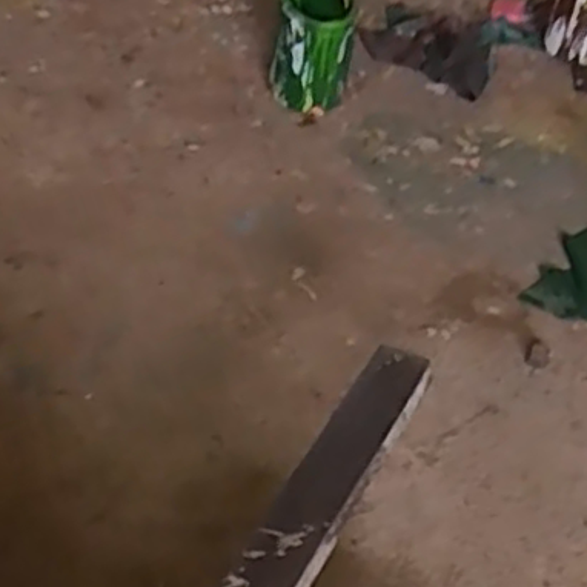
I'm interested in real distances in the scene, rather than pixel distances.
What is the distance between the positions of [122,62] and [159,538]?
66.2cm

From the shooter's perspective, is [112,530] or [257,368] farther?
[257,368]

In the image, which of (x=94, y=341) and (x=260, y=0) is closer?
(x=94, y=341)

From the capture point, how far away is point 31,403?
2.710 ft

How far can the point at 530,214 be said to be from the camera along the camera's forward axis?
1047 millimetres

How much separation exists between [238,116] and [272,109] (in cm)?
4.5

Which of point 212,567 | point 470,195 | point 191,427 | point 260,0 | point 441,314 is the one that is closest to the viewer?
point 212,567

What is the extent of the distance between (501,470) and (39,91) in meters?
0.73

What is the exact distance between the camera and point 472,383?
889 millimetres

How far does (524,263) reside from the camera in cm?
100.0

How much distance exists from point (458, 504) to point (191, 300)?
34.6cm

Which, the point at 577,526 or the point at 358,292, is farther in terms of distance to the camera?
the point at 358,292

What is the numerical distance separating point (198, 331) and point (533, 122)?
1.813ft

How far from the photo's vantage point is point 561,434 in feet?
2.83

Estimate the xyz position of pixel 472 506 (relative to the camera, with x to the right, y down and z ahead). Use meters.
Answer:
(0.167, 0.199, 0.801)

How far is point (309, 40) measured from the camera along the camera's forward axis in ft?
3.46

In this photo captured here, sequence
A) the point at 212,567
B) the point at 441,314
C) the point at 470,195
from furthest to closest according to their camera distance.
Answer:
the point at 470,195 > the point at 441,314 > the point at 212,567

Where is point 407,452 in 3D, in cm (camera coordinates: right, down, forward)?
(11.0, 15.3, 83.0)

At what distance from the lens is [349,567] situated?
29.70 inches

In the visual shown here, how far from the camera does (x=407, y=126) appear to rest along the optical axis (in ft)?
3.73

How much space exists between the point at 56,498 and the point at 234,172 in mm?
456

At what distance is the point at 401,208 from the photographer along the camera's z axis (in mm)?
1047

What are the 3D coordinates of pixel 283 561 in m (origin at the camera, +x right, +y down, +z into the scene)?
(-0.007, 0.195, 0.621)
